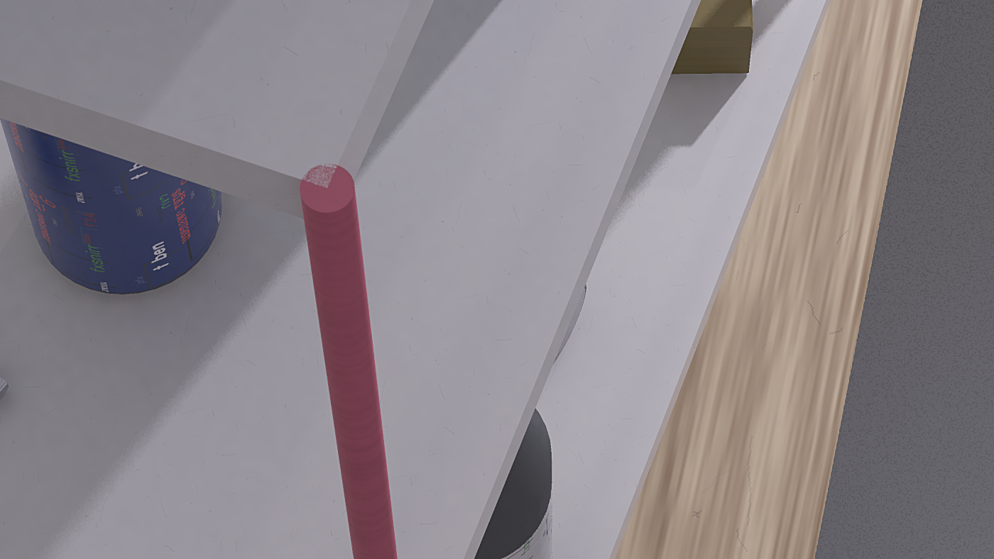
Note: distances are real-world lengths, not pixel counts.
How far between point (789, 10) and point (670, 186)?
3.57 inches

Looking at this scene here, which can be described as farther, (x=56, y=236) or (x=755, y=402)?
(x=755, y=402)

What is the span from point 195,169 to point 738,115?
69.9 centimetres

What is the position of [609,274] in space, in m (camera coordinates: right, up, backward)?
(0.042, 0.002, -1.299)

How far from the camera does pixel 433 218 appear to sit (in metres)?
0.970

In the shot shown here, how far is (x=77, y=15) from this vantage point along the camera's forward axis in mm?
649

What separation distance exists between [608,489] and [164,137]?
63.9cm

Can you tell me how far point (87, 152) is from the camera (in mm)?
881

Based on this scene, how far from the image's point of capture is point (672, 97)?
1.332 m

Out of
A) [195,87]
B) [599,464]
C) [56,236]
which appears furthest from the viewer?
[599,464]

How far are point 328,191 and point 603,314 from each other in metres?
0.665

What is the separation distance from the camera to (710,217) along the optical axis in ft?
4.294

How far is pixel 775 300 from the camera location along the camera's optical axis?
131.1 centimetres

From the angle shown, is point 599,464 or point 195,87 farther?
point 599,464

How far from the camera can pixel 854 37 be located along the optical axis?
4.466ft

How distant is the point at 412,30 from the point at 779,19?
2.303ft

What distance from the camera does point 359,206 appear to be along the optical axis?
972 mm

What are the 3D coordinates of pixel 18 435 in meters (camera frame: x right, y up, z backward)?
(-0.131, -0.043, -0.943)

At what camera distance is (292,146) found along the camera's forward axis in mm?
636

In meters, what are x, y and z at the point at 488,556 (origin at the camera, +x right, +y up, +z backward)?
(-0.003, -0.090, -1.120)

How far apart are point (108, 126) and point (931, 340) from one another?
168.1 centimetres

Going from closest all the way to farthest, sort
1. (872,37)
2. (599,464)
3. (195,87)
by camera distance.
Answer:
(195,87) → (599,464) → (872,37)
